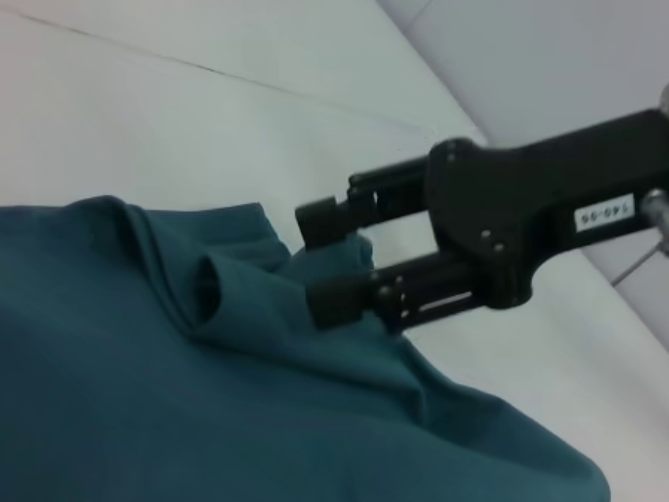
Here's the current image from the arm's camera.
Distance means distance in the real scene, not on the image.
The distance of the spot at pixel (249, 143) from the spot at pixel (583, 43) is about 50.4 cm.
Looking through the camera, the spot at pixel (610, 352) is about 78.2 cm away.
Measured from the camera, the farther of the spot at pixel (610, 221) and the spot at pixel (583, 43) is the spot at pixel (583, 43).
